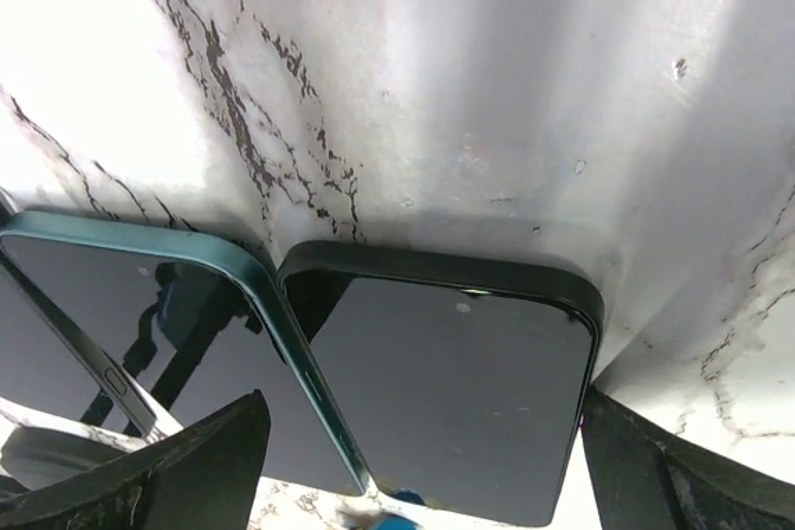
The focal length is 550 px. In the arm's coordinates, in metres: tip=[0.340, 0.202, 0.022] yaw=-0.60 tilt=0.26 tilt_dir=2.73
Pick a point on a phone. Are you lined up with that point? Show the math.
Phone: pixel (454, 360)
Spot straight below the gripper: (427, 401)
Error right in the image ≈ 0.007 m
Error up in the image ≈ 0.023 m
Image right, in the arm's axes = (cos(yaw), sin(yaw)) = (cos(-0.60), sin(-0.60)) = (0.825, -0.565)
Image up, in the arm's axes = (-sin(yaw), cos(yaw)) = (0.565, 0.825)
Move = error right · image right + error up · image up = 0.007 · (0.825, -0.565) + 0.023 · (0.565, 0.825) = (0.019, 0.015) m
Goal = tip + move = (0.340, 0.202) + (0.019, 0.015) = (0.359, 0.217) m
Length of the move = √(0.019² + 0.015²) = 0.024 m
Lined up (within 0.02 m)? 0.024 ≥ 0.02, so no
